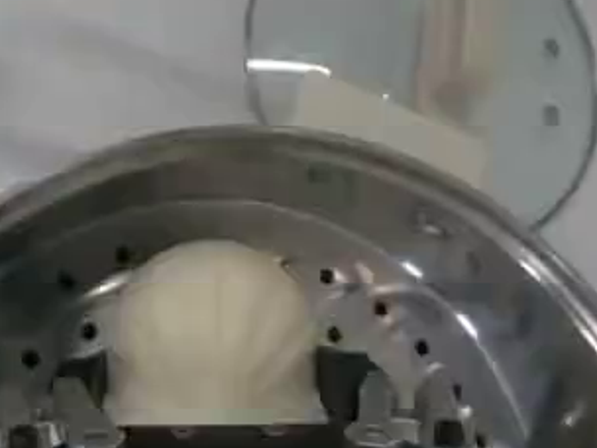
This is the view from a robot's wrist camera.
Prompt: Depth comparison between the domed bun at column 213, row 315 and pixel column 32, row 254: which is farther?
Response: Pixel column 32, row 254

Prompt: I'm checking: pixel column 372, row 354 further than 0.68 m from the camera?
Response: No

